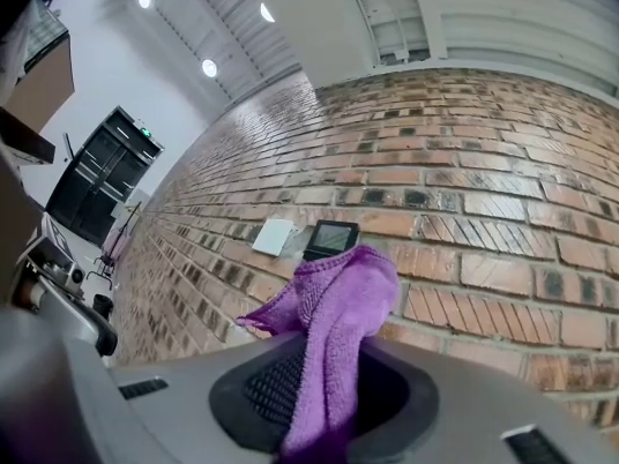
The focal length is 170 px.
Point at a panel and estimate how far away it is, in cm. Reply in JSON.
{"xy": [333, 238], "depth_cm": 31.6}
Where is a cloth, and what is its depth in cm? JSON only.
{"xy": [333, 312], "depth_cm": 9.1}
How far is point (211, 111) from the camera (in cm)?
367.5
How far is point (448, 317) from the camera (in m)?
0.193
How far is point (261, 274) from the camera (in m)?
0.367
